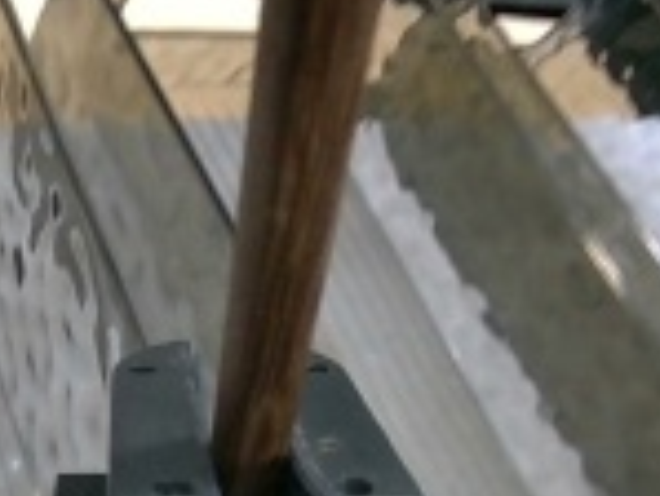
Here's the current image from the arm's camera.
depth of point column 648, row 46 53.0cm.
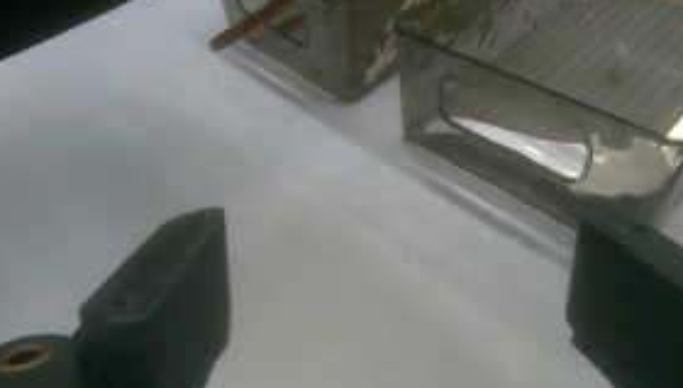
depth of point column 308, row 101 37.0cm.
